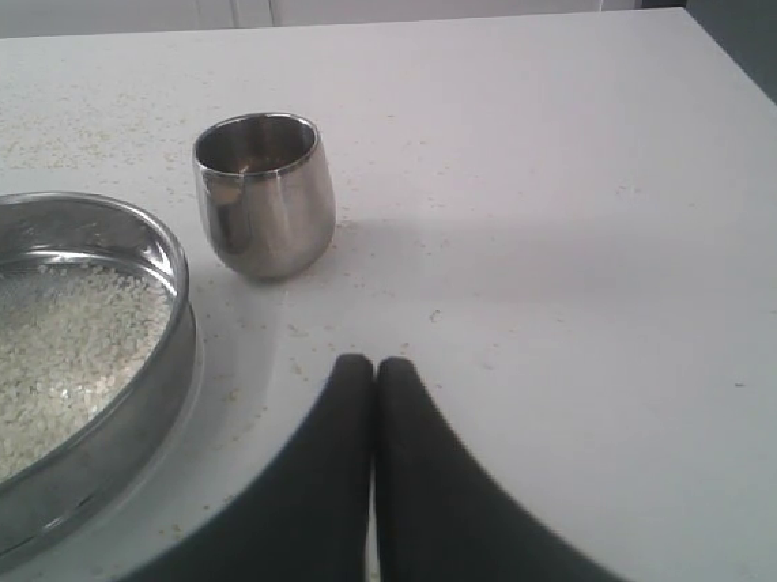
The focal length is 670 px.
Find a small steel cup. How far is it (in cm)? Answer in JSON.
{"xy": [266, 197], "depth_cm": 35.2}
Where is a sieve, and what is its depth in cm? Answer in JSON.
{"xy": [75, 275], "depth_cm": 39.1}
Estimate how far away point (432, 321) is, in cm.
35.7
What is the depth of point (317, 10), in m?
1.01
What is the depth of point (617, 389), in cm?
31.4
